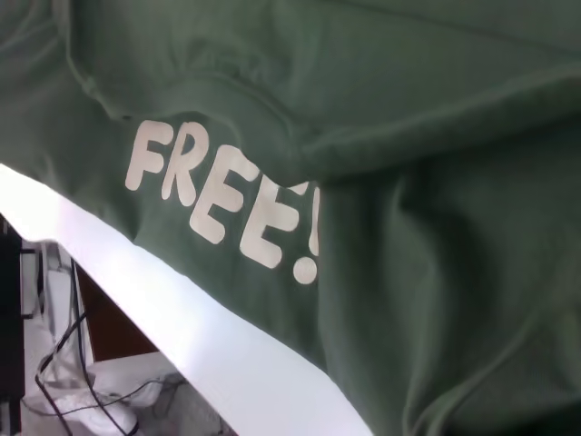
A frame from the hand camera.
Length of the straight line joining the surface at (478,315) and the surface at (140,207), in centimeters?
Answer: 24.7 centimeters
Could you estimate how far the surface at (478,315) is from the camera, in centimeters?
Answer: 23.0 centimeters
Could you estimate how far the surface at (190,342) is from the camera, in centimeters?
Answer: 34.4 centimeters
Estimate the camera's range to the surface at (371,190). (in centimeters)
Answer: 26.5 centimeters
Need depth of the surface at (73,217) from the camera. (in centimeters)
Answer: 43.4 centimeters
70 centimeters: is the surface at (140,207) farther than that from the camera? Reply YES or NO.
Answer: NO
